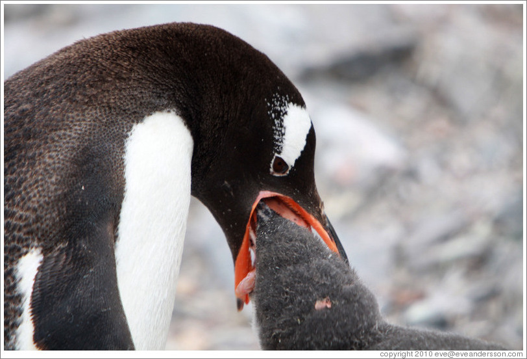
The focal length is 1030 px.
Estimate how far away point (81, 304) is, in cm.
78.1
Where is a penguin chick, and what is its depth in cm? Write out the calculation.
Location: (325, 300)
Opposite edges: (257, 263), (502, 348)
Span in the image = √((502 - 257)² + (348 - 263)²) = 259 px
Real span ≈ 20.7 cm
Depth = focal length × real span / span in the image = 1030 × 20.7 / 259 = 82.3 cm
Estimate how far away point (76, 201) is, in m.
0.792
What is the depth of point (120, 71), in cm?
86.4
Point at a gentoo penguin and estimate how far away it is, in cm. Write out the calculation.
Location: (141, 177)
Opposite edges: (4, 333), (258, 52)
Span in the image = √((258 - 4)² + (333 - 52)²) = 379 px
Real span ≈ 31.2 cm
Depth = focal length × real span / span in the image = 1030 × 31.2 / 379 = 84.8 cm
